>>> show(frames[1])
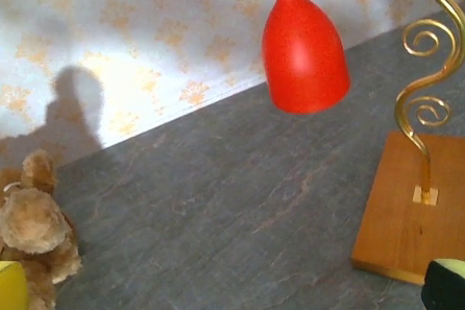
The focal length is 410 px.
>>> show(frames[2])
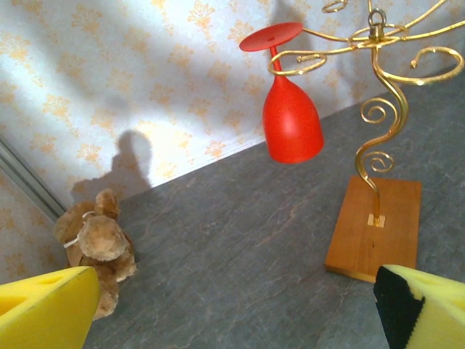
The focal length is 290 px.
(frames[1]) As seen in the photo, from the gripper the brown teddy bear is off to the left.
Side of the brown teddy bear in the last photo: left.
